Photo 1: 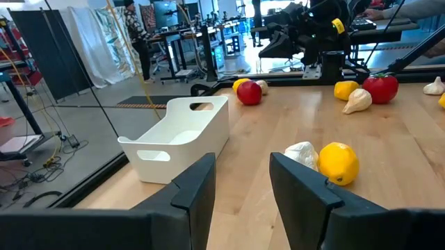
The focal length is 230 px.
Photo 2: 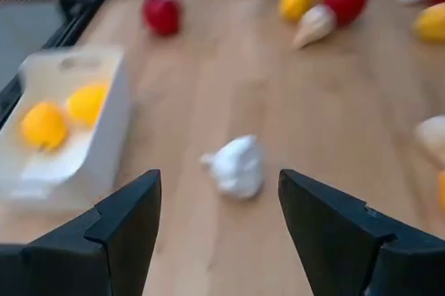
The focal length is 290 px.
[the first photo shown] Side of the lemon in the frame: right.
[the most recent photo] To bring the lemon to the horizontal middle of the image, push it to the right.
